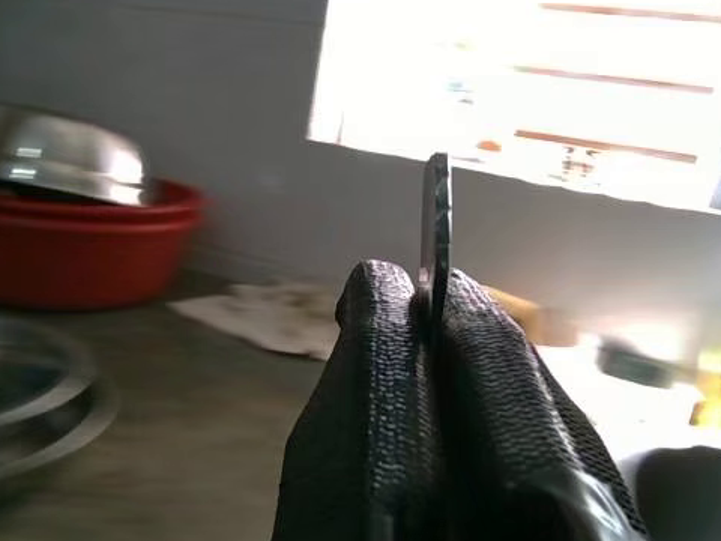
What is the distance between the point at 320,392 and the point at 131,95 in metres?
0.848

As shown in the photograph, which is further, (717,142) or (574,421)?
(717,142)

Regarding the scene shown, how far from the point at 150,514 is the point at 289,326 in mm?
324

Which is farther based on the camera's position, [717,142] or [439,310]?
[717,142]

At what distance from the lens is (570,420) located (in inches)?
2.52

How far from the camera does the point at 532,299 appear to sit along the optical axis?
2.152ft

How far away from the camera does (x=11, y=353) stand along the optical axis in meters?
0.369

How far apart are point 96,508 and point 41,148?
38.6 cm

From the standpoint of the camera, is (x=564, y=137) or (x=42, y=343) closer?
(x=42, y=343)

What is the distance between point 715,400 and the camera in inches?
21.39

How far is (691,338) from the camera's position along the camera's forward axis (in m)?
0.599

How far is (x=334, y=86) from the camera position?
0.765m

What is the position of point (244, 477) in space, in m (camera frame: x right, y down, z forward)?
(-0.068, 0.120, 0.362)

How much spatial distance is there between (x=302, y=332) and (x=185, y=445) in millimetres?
242

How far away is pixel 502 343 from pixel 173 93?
2.676ft

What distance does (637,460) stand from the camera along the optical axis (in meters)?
0.478

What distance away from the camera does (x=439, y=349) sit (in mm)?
76

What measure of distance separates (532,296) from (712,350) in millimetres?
174

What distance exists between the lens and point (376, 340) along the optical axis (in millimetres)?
73

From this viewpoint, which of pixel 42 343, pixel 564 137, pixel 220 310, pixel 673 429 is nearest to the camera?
pixel 42 343

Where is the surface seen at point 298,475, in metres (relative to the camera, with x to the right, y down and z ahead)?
(-0.006, 0.021, 0.063)

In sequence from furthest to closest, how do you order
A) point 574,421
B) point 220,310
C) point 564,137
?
point 564,137 > point 220,310 > point 574,421

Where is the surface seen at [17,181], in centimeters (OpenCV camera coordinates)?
(-29.4, -7.7, 51.6)
